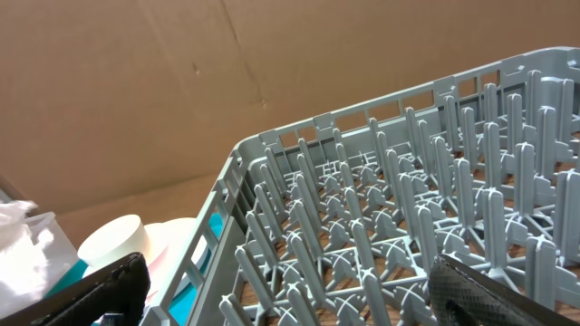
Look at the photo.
how much do we shift the wrist sideways to center the fingers on the grey dish rack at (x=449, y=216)
In inches, please. Format: JSON Count right as positive. -> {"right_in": 7.2}
remaining fingertip advance to the grey dish rack? In inches, please. Format: JSON -> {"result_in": 8.0}
